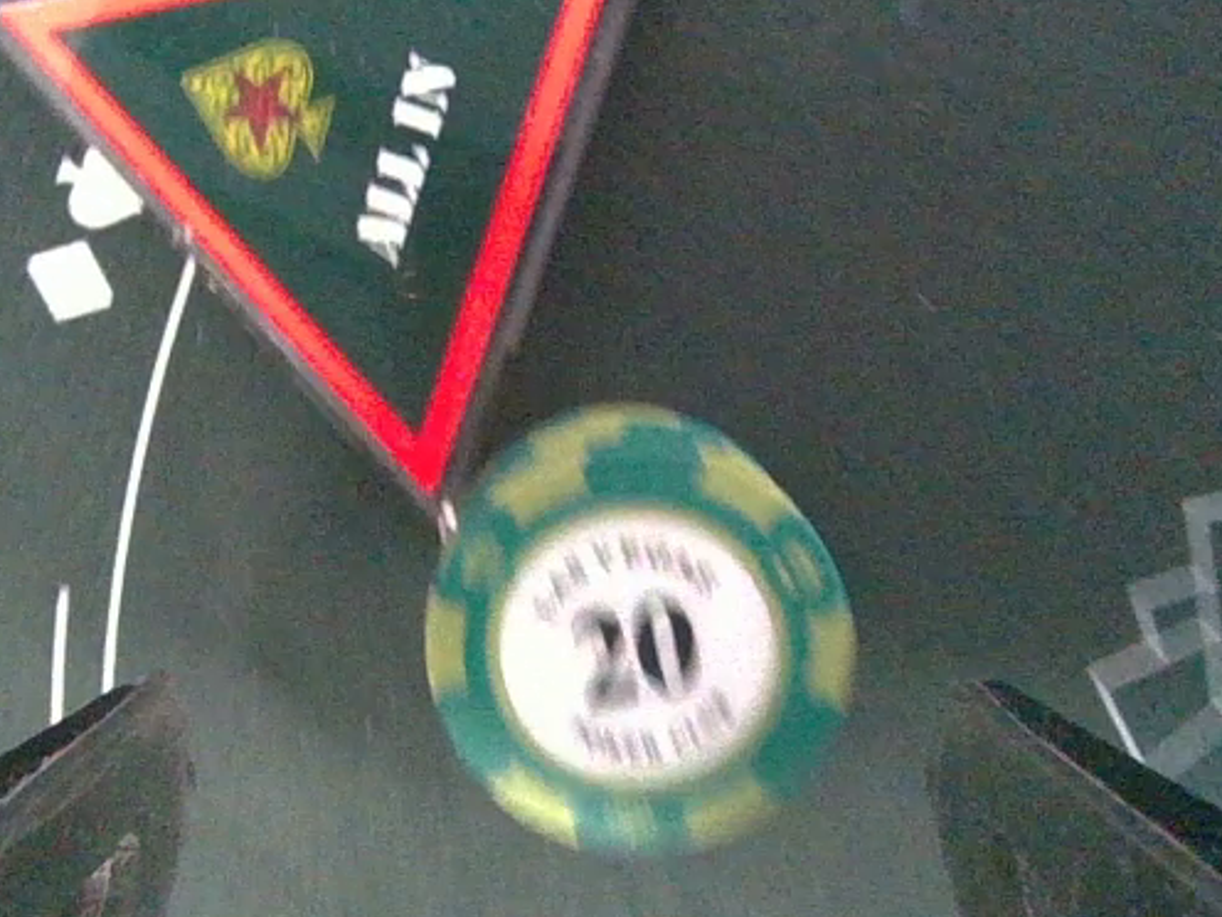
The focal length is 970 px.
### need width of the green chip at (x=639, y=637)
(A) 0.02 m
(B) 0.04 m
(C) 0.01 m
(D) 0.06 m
B

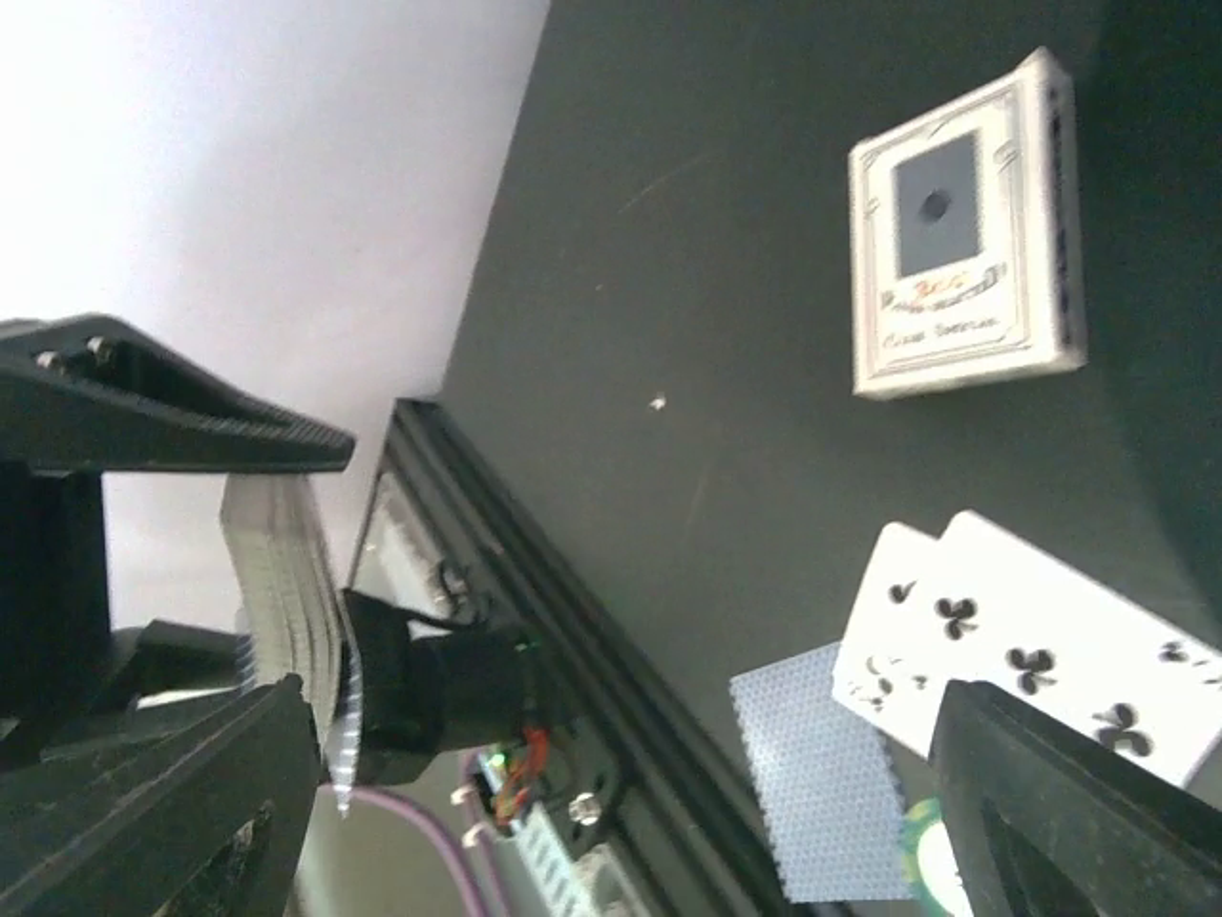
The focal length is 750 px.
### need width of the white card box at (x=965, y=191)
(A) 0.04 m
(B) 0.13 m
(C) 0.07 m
C

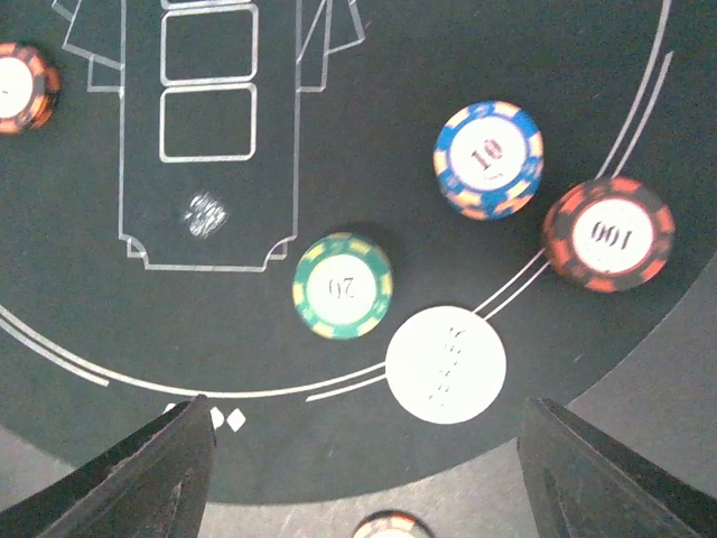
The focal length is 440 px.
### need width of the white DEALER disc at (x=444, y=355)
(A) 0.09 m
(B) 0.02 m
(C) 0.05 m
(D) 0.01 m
C

